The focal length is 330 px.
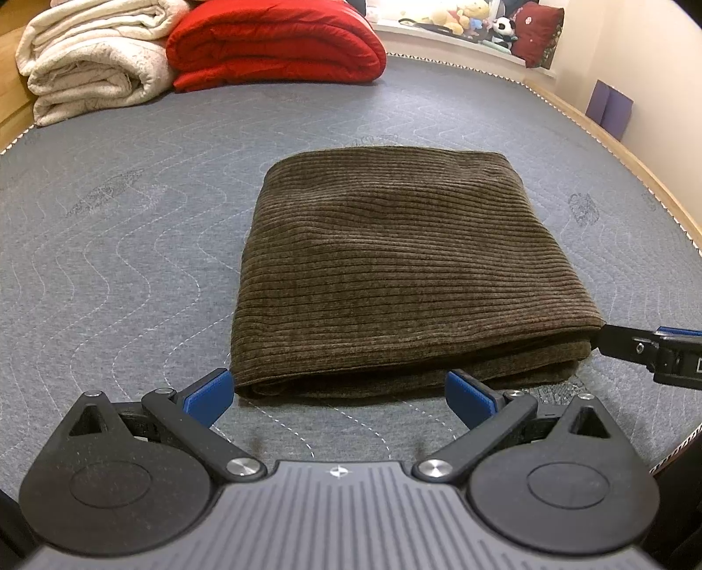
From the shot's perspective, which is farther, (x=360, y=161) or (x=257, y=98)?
(x=257, y=98)

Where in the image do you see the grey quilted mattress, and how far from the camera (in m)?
[131, 245], 0.284 m

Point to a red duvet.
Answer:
[272,42]

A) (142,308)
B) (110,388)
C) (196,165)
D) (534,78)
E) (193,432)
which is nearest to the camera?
(193,432)

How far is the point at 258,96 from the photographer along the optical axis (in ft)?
1.922

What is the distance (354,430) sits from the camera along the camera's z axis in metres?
0.194

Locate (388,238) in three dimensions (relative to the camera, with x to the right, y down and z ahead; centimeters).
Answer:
(3.3, -3.7, 22.7)

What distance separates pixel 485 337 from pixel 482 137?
18.58 inches

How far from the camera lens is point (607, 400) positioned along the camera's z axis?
0.641 feet

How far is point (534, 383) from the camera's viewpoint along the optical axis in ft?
0.695

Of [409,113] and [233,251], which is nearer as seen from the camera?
[233,251]

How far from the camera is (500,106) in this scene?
673 millimetres

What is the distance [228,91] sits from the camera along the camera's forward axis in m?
0.619

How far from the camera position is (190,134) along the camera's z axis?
0.457m

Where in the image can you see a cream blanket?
(91, 65)

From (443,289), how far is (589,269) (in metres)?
0.241

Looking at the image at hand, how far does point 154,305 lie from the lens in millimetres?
241

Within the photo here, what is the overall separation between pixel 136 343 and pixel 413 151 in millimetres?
290

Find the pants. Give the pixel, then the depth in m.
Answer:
[404, 262], 0.210 m

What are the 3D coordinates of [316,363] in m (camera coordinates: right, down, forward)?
(-0.015, 0.042, 0.184)

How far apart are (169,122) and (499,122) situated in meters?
0.686
